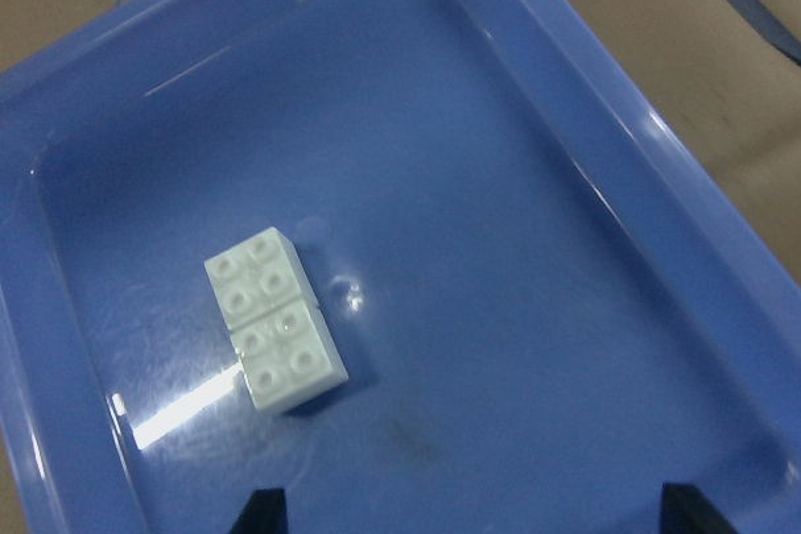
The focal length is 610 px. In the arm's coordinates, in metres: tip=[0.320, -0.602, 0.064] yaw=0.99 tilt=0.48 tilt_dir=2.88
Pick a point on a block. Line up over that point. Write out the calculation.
Block: pixel (288, 355)
Spot straight below the gripper: (488, 505)
Gap right in the image ≈ -0.069 m
Gap up in the image ≈ 0.053 m
Image right, in the arm's axes = (cos(yaw), sin(yaw)) = (cos(0.99), sin(0.99)) = (0.549, 0.836)
Image up, in the arm's axes = (-sin(yaw), cos(yaw)) = (-0.836, 0.549)
Move = gap right · image right + gap up · image up = -0.069 · (0.549, 0.836) + 0.053 · (-0.836, 0.549) = (-0.082, -0.029) m
Goal = tip + move = (0.320, -0.602) + (-0.082, -0.029) = (0.238, -0.631) m
Length of the move = √((-0.082)² + (-0.029)²) = 0.087 m
Lined up to begin with (within 0.02 m)? 0.087 ≥ 0.02, so no
